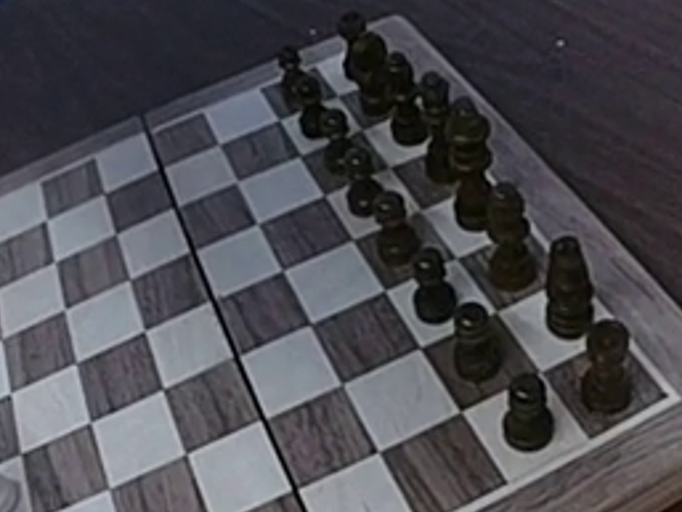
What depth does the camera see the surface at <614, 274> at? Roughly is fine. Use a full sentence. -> From the lens, the surface at <614, 274> is about 31 cm away.
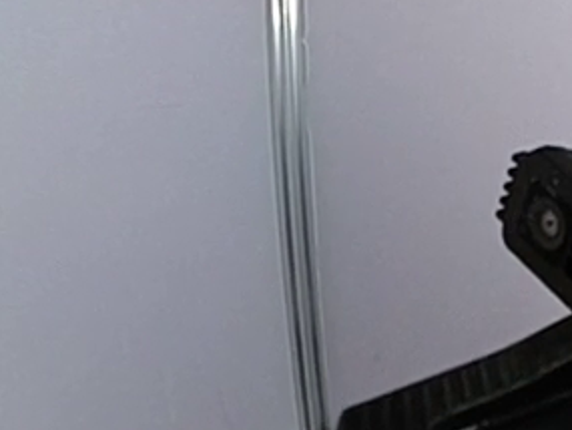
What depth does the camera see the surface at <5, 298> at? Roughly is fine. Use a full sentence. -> From the lens, the surface at <5, 298> is about 58 cm away.
